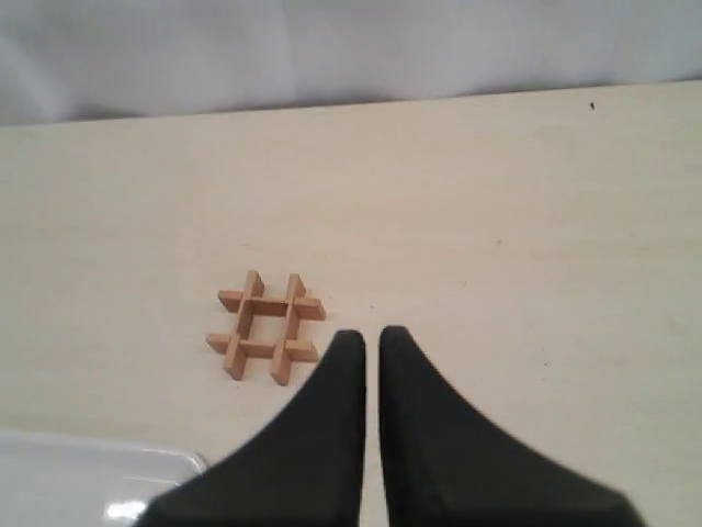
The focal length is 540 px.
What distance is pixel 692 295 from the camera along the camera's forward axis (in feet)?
1.207

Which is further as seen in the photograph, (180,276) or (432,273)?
(180,276)

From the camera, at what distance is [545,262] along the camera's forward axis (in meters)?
0.395

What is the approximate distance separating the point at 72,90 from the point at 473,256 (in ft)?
1.357

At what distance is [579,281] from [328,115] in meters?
0.266

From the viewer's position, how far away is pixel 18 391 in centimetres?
39.5

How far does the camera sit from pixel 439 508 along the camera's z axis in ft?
0.172

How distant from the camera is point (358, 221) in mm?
438

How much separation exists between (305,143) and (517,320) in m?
0.244

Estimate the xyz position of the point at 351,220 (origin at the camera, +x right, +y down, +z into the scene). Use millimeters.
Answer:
(1, -18, 439)

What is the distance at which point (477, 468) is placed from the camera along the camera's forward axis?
6.3cm

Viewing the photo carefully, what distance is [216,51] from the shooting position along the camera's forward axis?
481 millimetres

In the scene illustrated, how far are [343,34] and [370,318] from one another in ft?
0.795

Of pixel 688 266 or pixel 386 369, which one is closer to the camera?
pixel 386 369

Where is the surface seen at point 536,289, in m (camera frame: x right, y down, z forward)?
(0.133, 0.033, 0.385)

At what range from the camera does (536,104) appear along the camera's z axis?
0.482 m

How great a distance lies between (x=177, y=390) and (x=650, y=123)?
0.429 meters

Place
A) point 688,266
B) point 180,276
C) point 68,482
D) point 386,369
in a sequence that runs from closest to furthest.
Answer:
point 386,369 → point 68,482 → point 688,266 → point 180,276

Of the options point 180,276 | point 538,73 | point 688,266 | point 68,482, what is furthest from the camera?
point 538,73

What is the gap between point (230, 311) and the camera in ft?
1.329

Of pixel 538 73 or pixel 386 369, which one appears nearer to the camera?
pixel 386 369

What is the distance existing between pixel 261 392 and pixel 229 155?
22.9 centimetres

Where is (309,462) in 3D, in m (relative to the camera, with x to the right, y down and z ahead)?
(-0.005, 0.027, 0.066)
